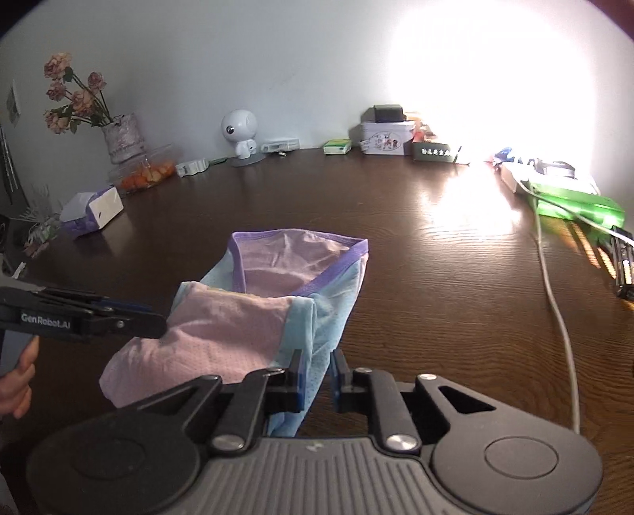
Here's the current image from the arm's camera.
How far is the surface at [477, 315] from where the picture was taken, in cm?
Roughly 19.8 centimeters

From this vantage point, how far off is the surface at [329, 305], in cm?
Roughly 21.6 centimeters

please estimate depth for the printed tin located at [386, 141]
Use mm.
Roughly 502 millimeters

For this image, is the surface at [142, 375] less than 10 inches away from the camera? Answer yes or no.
Yes

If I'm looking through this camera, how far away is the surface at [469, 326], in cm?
Roughly 19.2 centimeters

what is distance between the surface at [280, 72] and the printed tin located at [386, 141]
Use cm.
Roughly 30.7 centimeters

